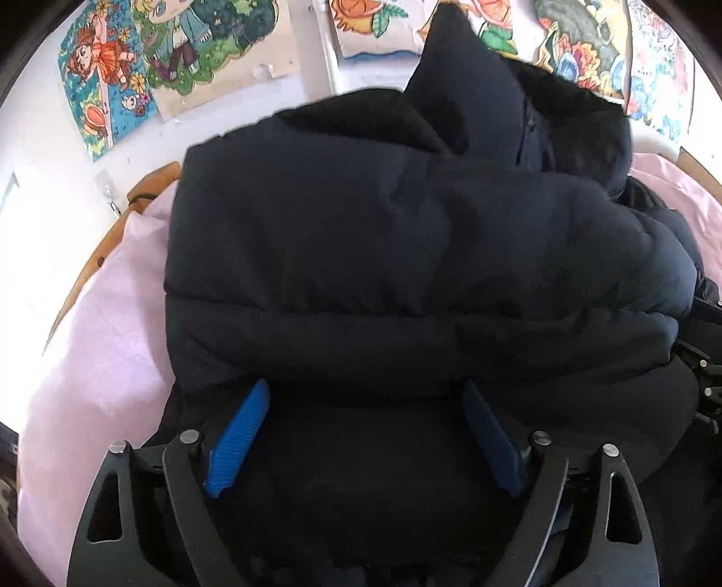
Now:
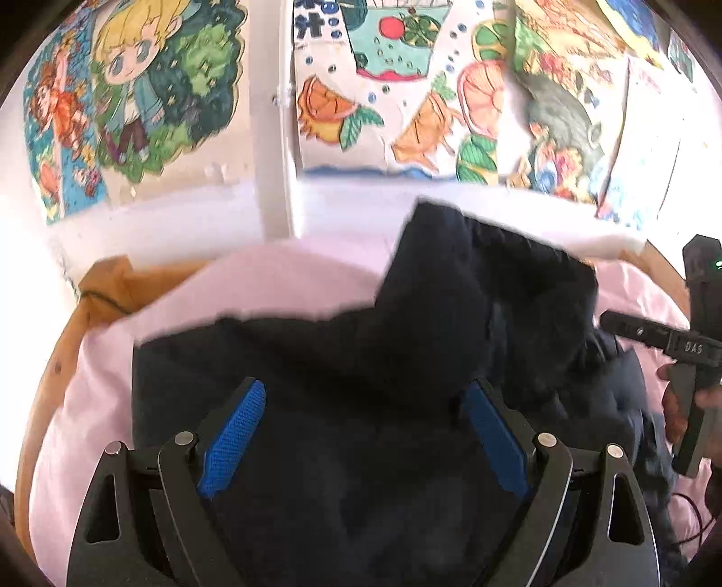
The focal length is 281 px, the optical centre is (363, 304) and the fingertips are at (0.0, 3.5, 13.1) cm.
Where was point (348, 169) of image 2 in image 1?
[383, 52]
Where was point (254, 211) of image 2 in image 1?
[301, 98]
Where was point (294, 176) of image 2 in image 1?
[336, 65]
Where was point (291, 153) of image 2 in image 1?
[331, 46]
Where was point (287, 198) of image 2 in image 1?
[331, 83]
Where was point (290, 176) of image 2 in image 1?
[332, 65]
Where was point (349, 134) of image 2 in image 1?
[380, 25]
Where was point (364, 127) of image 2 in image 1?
[392, 19]
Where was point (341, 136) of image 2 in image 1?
[373, 27]
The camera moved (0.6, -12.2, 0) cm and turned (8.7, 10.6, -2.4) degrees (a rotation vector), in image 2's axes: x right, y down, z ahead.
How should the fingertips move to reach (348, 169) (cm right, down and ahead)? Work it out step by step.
Same point in image 1: (383, 52)
Lens distortion: too large to triangulate
Estimated depth ~ 29.1 cm
Right of the camera ~ -1.7 cm
Down from the camera ~ -15.3 cm
From the fingertips = (right, down, depth) - fingertips = (-1.7, -15.3, 29.1) - (0.0, 3.5, 13.1) = (-1.7, -18.8, 16.0) cm
Would closing now pinch that exact spot? no
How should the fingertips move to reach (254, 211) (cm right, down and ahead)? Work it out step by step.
Same point in image 1: (301, 98)
Lens distortion: too large to triangulate
Estimated depth ~ 31.2 cm
Right of the camera ~ -13.4 cm
Down from the camera ~ -11.4 cm
From the fingertips = (right, down, depth) - fingertips = (-13.4, -11.4, 31.2) - (0.0, 3.5, 13.1) = (-13.4, -14.9, 18.1) cm
Would closing now pinch that exact spot? no
